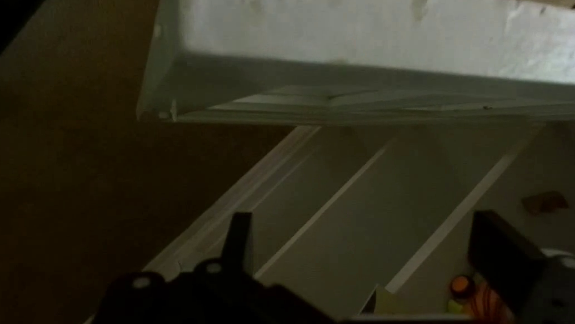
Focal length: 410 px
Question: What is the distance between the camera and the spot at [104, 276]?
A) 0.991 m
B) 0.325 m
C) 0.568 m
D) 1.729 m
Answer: A)

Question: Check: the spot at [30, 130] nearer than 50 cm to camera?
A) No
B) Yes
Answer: A)

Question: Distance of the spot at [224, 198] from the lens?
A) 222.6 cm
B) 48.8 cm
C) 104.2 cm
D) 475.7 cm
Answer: C)

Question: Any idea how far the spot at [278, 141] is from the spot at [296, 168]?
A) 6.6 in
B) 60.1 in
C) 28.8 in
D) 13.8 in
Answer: A)

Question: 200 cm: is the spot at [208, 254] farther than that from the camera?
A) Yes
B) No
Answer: B)

